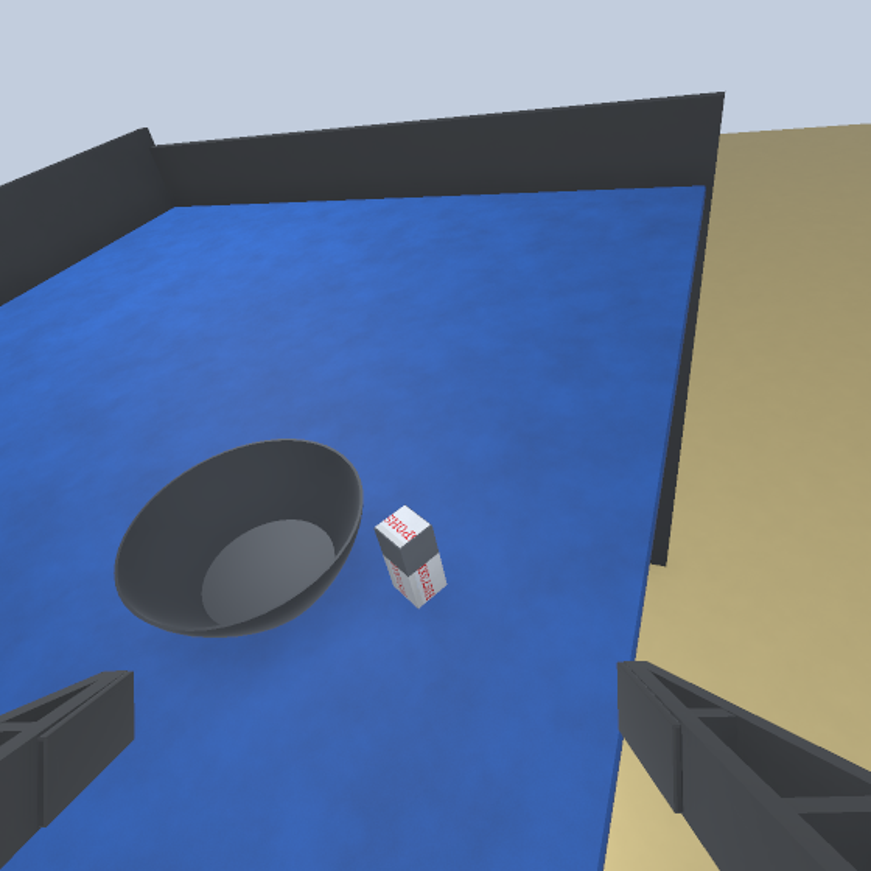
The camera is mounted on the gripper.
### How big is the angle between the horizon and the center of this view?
39°

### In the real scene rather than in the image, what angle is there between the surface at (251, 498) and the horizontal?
55°

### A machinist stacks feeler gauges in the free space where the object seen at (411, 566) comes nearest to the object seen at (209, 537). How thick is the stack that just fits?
12 mm

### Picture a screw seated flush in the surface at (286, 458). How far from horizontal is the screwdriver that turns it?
26°

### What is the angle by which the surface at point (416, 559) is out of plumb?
0°

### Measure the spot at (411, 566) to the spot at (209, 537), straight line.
187 mm

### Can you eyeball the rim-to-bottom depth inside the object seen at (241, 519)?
57 mm

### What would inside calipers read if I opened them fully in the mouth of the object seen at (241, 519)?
171 mm

